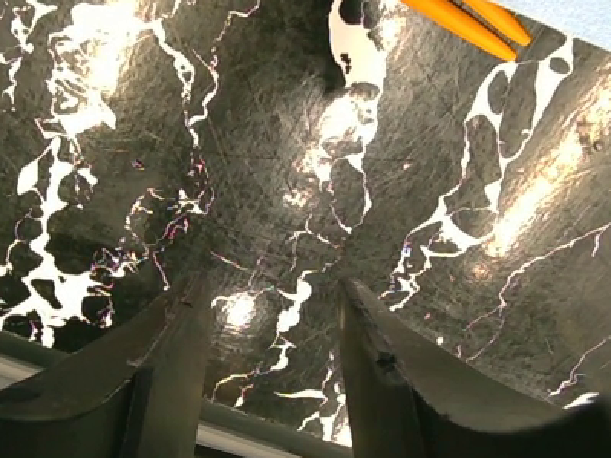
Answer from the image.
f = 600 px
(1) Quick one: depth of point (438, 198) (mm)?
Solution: 218mm.
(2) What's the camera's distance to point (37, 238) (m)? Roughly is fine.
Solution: 0.23m.
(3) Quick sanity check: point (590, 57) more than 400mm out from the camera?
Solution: No.
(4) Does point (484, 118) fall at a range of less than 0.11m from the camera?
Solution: No.
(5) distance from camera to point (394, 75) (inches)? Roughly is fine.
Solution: 8in.
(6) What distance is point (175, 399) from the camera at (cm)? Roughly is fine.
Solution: 11cm.
